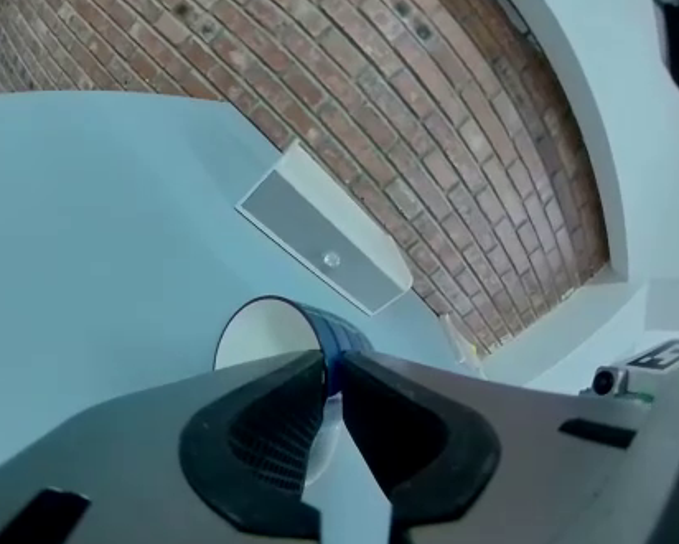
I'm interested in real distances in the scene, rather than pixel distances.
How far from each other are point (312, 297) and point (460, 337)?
0.711m

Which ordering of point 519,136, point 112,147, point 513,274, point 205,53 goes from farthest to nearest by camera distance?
1. point 513,274
2. point 519,136
3. point 205,53
4. point 112,147

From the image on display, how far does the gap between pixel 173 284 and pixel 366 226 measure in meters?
0.278

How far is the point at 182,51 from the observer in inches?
14.70

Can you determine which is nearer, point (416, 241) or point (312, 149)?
point (312, 149)

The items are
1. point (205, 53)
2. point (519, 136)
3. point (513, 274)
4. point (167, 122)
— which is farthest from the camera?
point (513, 274)

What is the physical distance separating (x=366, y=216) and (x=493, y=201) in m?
0.429

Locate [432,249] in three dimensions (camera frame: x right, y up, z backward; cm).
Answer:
(25.9, 5.8, -67.2)

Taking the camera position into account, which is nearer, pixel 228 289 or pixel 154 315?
pixel 154 315

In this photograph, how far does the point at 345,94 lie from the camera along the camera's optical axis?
45.8cm

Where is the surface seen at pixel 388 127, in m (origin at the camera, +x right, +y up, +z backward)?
(0.114, 0.323, -0.499)

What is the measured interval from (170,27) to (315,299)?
0.696 metres

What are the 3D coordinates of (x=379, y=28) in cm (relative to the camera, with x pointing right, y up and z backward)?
(9.6, 51.0, -37.8)

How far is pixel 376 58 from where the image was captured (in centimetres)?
41.5

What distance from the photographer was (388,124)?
0.495 m

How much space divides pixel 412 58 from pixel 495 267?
0.628m

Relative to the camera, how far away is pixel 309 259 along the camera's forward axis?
0.301 metres

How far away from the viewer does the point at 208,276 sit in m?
0.178

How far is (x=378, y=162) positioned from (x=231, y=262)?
1.499 feet

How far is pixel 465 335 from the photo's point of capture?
867 millimetres

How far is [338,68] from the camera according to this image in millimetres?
425

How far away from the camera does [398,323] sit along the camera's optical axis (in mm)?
452

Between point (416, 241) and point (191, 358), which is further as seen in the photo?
point (416, 241)
